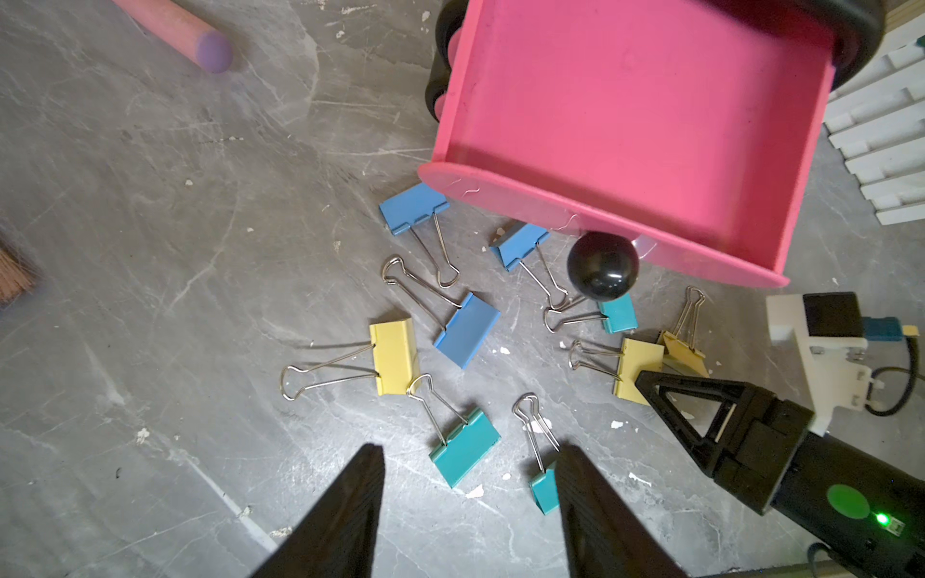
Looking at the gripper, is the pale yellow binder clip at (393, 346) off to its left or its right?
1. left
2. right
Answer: 1
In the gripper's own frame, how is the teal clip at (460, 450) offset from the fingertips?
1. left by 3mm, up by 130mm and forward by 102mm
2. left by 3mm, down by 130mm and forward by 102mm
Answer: 2
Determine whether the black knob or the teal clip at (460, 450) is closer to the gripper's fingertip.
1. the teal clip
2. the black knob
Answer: 2
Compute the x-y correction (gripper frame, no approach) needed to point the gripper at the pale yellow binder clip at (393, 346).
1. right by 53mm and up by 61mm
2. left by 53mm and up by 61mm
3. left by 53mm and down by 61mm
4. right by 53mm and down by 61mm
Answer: 3
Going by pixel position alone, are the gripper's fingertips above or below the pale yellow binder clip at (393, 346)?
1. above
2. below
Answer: 2
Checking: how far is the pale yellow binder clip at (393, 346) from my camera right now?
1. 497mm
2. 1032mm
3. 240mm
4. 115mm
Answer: 3
